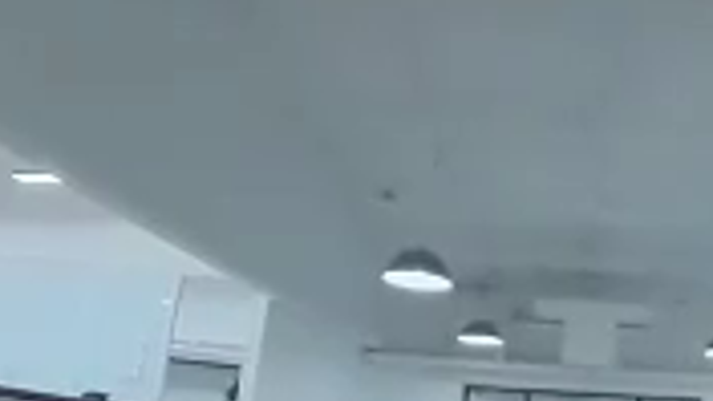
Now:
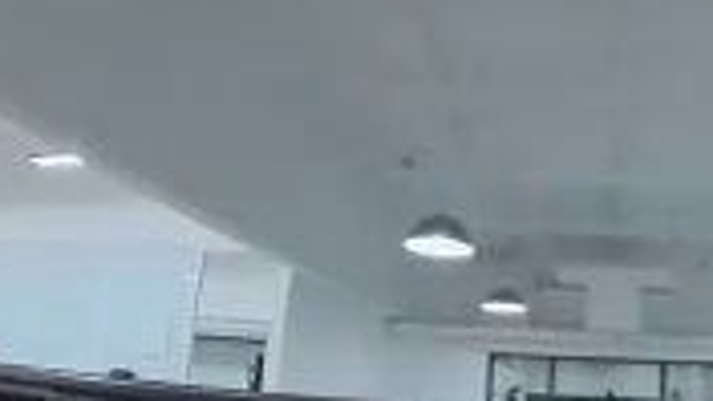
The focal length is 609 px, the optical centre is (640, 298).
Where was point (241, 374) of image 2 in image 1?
[215, 399]
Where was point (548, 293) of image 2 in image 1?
[525, 327]
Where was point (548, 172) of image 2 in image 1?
[528, 207]
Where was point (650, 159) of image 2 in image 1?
[628, 198]
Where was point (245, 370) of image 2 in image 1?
[219, 395]
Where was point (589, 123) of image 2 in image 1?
[569, 161]
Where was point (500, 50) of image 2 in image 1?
[483, 88]
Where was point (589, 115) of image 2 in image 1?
[569, 153]
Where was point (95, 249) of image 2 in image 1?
[73, 269]
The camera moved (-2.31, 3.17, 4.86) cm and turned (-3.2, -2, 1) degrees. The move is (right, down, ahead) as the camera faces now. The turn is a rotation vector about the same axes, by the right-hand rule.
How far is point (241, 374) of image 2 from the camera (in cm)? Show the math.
Same point in image 1: (215, 399)
Lens distortion: too large to triangulate
Estimated depth: about 518.3 cm
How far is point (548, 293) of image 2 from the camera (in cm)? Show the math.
Same point in image 1: (525, 327)
Lens distortion: small
Without the rotation = (525, 327) rotated by (3.2, 2, -1) degrees = (547, 295)
Shift in y = 295 - 293 = 2 px, too small to triangulate
Estimated depth: about 713.3 cm
